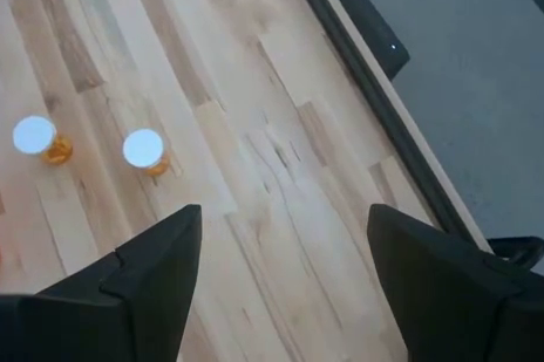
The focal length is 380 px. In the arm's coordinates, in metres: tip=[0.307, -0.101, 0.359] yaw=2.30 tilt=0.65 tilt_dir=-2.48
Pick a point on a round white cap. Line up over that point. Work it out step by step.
Round white cap: pixel (33, 129)
Spot straight below the gripper: (241, 255)
Gap right in the image ≈ -0.239 m
Gap up in the image ≈ 0.135 m
Image right, in the arm's axes = (cos(yaw), sin(yaw)) = (cos(2.30), sin(2.30)) = (-0.666, 0.746)
Image up, in the arm's axes = (-sin(yaw), cos(yaw)) = (-0.746, -0.666)
Move = gap right × image right + gap up × image up = -0.239 × (-0.666, 0.746) + 0.135 × (-0.746, -0.666) = (0.058, -0.268) m
Target = tip + move = (0.307, -0.101) + (0.058, -0.268) = (0.365, -0.369) m
Length of the move = √(0.058² + (-0.268)²) = 0.274 m
Lined up before moving (within 0.02 m)? 0.274 ≥ 0.02, so no
